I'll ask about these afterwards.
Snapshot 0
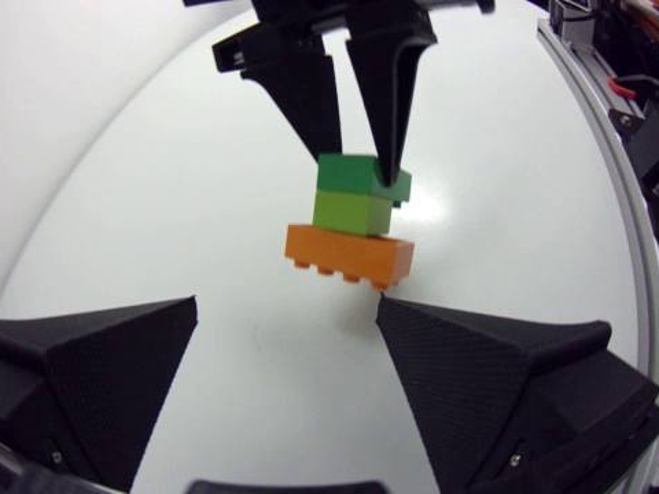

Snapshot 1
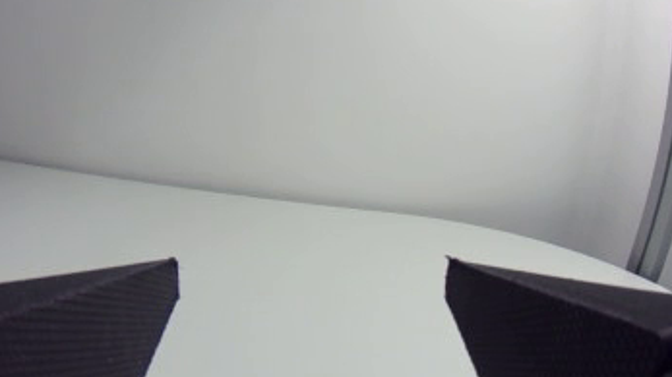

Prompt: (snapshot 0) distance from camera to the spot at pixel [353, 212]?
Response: Roughly 14.8cm.

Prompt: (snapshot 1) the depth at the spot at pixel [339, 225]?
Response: Roughly 70.8cm.

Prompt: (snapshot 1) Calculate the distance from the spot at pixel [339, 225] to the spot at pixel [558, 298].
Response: Roughly 64.2cm.

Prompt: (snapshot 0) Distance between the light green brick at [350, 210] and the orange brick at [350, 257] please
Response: Roughly 2.2cm.

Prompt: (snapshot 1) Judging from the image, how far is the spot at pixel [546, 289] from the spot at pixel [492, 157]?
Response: Roughly 76.6cm.

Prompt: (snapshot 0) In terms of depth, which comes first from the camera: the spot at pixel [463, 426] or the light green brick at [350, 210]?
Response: The spot at pixel [463, 426].

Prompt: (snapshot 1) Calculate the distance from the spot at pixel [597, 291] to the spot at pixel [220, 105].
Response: Roughly 76.2cm.

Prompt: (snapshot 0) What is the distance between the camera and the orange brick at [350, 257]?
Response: Roughly 15.0cm.

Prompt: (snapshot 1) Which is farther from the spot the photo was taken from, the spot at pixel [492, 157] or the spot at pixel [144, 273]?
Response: The spot at pixel [492, 157].

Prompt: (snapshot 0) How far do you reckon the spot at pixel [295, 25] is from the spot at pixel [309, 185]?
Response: Roughly 17.6cm.

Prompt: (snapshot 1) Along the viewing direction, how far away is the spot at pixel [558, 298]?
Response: Roughly 6.8cm.

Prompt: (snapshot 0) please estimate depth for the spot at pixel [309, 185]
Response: Roughly 29.2cm.

